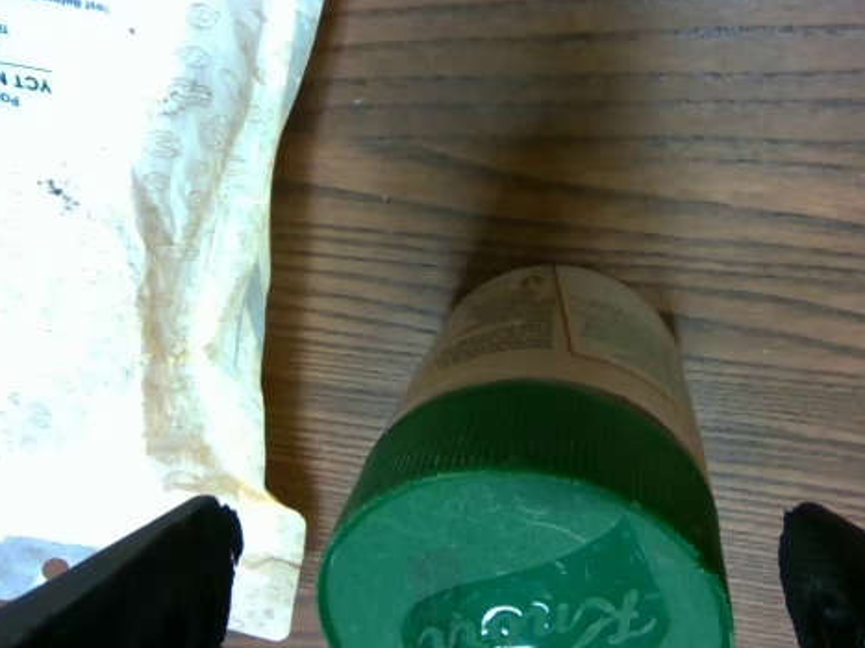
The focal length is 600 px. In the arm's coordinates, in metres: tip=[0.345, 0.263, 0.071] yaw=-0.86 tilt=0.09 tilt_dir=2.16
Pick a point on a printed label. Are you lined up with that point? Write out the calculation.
Printed label: at (564, 334)
Spot straight below the gripper: (519, 532)
Offset right in the picture ≈ 0.006 m
Offset up in the picture ≈ 0.020 m
Picture right, in the arm's axes = (cos(yaw), sin(yaw)) = (cos(-0.86), sin(-0.86)) = (0.652, -0.758)
Picture up, in the arm's axes = (-sin(yaw), cos(yaw)) = (0.758, 0.652)
Move = offset right · picture right + offset up · picture up = 0.006 · (0.652, -0.758) + 0.020 · (0.758, 0.652) = (0.019, 0.008) m
New position = tip + move = (0.345, 0.263) + (0.019, 0.008) = (0.364, 0.271) m
Distance to move = √(0.019² + 0.008²) = 0.021 m
Lined up (within 0.02 m)? 0.021 ≥ 0.02, so no
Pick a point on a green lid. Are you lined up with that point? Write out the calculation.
Green lid: at (526, 539)
Spot straight below the gripper: (519, 532)
Offset right in the picture ≈ 0.002 m
Offset up in the picture ≈ 0.007 m
Picture right, in the arm's axes = (cos(yaw), sin(yaw)) = (cos(-0.86), sin(-0.86)) = (0.652, -0.758)
Picture up, in the arm's axes = (-sin(yaw), cos(yaw)) = (0.758, 0.652)
Move = offset right · picture right + offset up · picture up = 0.002 · (0.652, -0.758) + 0.007 · (0.758, 0.652) = (0.007, 0.003) m
New position = tip + move = (0.345, 0.263) + (0.007, 0.003) = (0.352, 0.266) m
Distance to move = √(0.007² + 0.003²) = 0.008 m
Lined up (within 0.02 m)? 0.008 < 0.02, so yes
